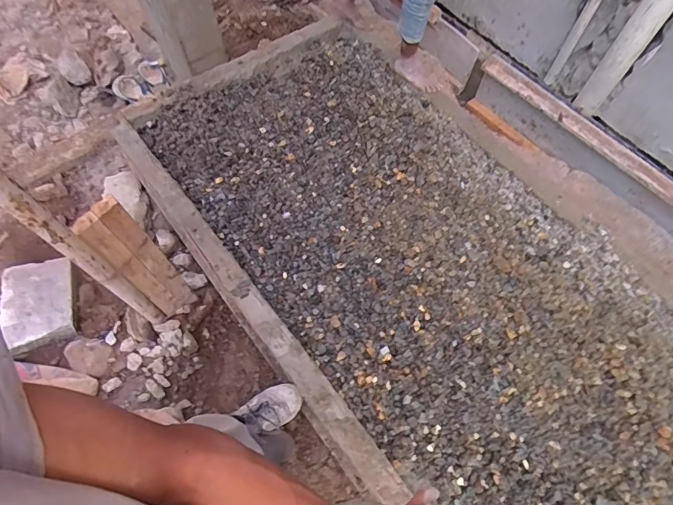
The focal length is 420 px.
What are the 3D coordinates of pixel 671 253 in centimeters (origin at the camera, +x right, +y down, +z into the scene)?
(124.9, 0.3, 157.6)

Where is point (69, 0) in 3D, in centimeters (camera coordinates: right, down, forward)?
(-130.2, -122.6, 206.2)

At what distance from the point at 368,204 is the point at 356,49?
686 mm

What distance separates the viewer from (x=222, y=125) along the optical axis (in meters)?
1.550

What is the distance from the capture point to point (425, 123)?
4.963 feet

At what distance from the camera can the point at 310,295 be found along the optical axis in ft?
4.233

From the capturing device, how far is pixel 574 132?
1702mm

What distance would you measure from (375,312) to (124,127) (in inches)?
43.85

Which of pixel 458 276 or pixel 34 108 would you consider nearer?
pixel 458 276

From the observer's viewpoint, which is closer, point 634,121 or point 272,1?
point 634,121

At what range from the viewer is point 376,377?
3.832ft

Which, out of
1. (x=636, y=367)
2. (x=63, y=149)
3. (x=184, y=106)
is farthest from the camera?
(x=63, y=149)

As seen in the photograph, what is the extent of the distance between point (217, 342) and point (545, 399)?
0.990 m

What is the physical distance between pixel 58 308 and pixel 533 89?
1903 mm

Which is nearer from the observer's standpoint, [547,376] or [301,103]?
[547,376]

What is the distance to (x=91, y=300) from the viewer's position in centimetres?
140.6

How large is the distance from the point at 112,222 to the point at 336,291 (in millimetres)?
640

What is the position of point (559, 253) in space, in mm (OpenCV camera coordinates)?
(713, 3, 1351)

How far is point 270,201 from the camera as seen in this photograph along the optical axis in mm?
1443

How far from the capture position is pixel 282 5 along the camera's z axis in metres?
1.896

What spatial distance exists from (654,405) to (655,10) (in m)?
1.269

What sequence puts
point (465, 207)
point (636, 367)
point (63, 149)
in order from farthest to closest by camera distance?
point (63, 149), point (465, 207), point (636, 367)

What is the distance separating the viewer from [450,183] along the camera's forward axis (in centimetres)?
144.7
